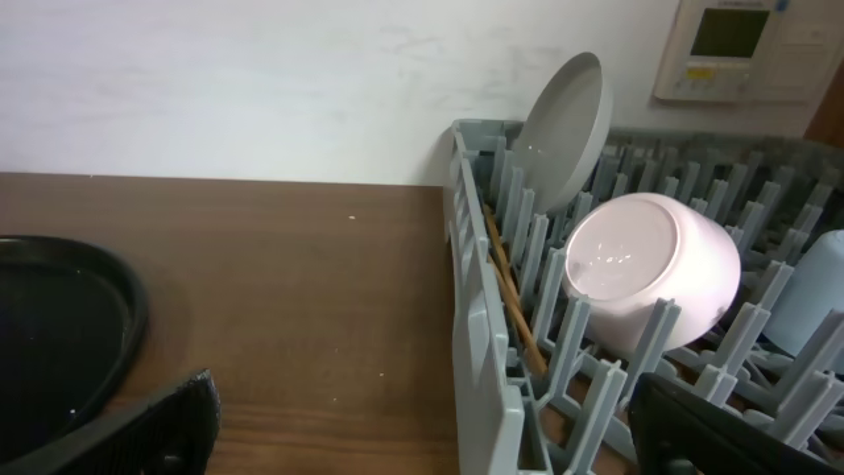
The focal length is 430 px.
Prompt: How far past the fingertips, in the pointing direction, is the black tray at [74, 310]? In inches, please.
Response: 8.8

Prompt: Which way should I jog the tool to line it up with the black tray, left or right?
Response: left

